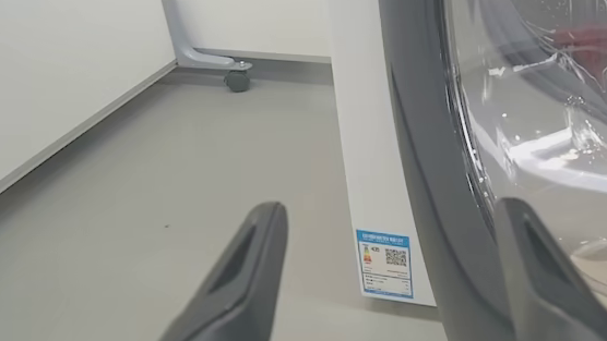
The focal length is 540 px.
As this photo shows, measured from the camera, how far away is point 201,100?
115.5 cm

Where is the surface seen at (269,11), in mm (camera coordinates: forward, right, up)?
(1087, -70, 321)

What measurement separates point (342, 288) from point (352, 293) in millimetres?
15

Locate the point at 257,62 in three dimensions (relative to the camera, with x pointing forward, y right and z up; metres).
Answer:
(1.204, -0.102, 0.238)

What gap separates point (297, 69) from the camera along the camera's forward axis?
3.868 ft

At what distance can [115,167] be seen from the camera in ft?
3.22

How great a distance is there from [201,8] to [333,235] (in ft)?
2.06

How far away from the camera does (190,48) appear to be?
3.980ft

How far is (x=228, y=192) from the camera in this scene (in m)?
0.88

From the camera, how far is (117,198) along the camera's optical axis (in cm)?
90.4

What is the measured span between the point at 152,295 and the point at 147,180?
0.856ft

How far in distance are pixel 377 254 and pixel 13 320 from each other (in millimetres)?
461

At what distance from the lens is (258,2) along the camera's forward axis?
3.553ft

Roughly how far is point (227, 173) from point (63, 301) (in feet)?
0.98

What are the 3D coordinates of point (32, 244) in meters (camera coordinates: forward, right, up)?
(0.844, -0.387, -0.105)

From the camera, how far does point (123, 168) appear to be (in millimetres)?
973

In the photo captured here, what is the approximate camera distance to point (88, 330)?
2.276 feet

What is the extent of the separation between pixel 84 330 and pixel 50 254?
0.17 metres
